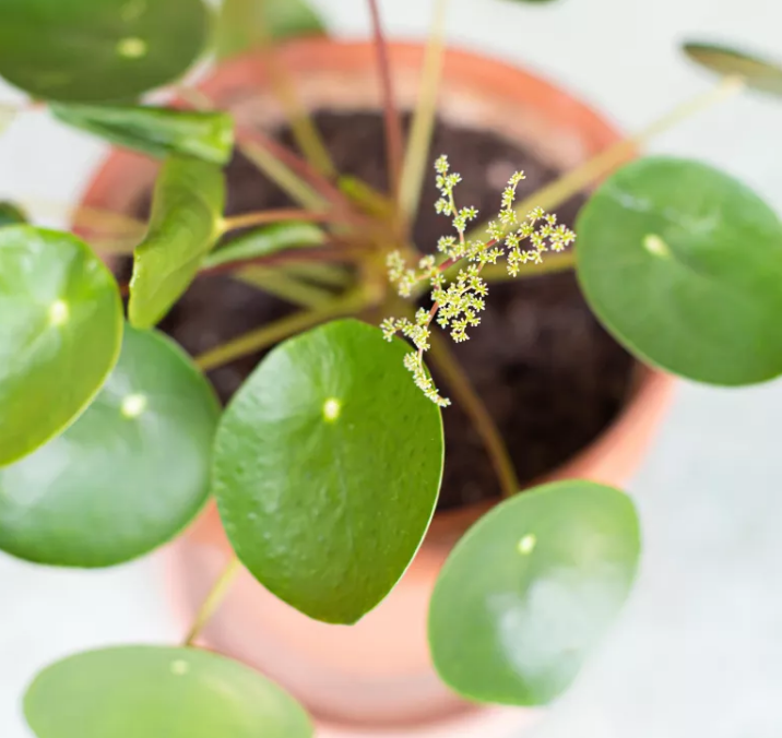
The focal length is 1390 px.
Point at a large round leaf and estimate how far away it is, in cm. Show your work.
Position in the image: (330, 471)
Opposite edges: (319, 619), (341, 322)
Size in the image = √((341 − 319)² + (619 − 322)²) = 298 px
Actual size ≈ 5.6 cm
Distance = focal length × actual size / size in the image = 1390 × 5.6 / 298 = 26.1 cm
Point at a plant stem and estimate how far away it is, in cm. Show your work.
Position in the image: (620, 151)
Opposite edges: (472, 236), (743, 79)
Size in the image = √((743 − 472)² + (236 − 79)²) = 313 px
Actual size ≈ 7.8 cm
Distance = focal length × actual size / size in the image = 1390 × 7.8 / 313 = 34.6 cm
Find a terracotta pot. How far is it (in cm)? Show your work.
Position in the image: (391, 634)
Opposite edges: (353, 733), (418, 50)
Size in the image = √((418 − 353)² + (733 − 50)²) = 686 px
Actual size ≈ 18.8 cm
Distance = focal length × actual size / size in the image = 1390 × 18.8 / 686 = 38.1 cm
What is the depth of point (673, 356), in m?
0.288
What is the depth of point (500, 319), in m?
0.374
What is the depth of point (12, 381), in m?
0.263
